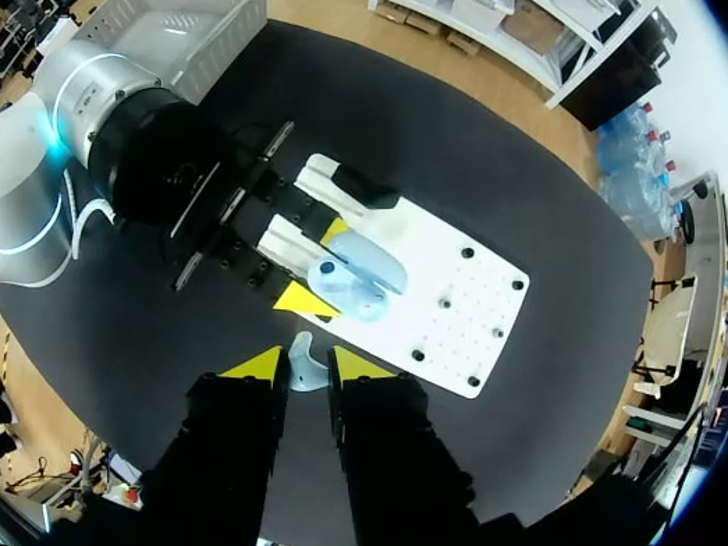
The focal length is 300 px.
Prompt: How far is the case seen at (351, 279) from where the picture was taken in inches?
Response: Close to 6.3 inches.

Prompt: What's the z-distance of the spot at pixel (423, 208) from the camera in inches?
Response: Close to 12.4 inches.

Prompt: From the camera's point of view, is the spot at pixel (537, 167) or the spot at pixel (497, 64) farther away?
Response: the spot at pixel (497, 64)

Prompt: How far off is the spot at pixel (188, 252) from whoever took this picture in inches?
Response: The depth is 6.1 inches.

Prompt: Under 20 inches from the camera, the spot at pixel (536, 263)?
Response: yes

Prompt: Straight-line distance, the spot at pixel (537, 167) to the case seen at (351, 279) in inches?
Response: I'd say 13.6 inches.

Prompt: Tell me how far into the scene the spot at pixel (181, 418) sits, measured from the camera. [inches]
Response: The depth is 10.4 inches.

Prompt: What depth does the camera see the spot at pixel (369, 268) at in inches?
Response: Maybe 6.0 inches.

